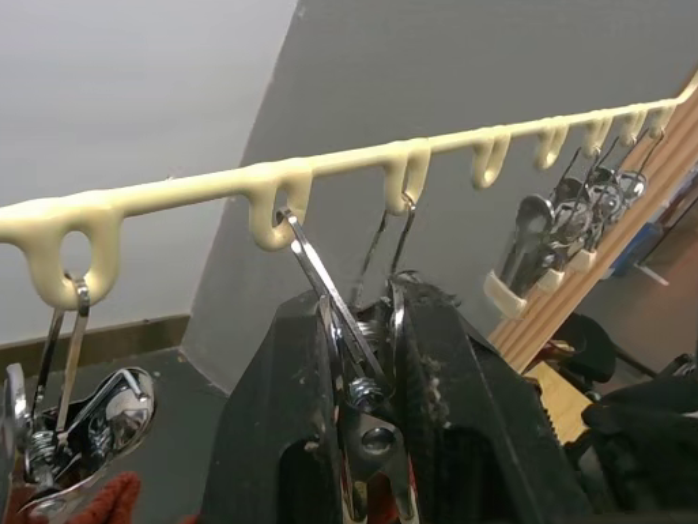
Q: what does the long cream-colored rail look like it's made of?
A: plastic, by the look of it
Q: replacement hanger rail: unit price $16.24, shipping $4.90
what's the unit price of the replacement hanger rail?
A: The unit price is $16.24.
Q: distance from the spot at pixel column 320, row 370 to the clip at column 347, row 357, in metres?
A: 0.016
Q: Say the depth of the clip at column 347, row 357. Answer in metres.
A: 0.093
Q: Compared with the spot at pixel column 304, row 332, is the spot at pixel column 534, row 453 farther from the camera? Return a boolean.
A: false
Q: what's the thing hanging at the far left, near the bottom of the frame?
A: shiny metal clip
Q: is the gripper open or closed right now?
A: closed on a metal clip
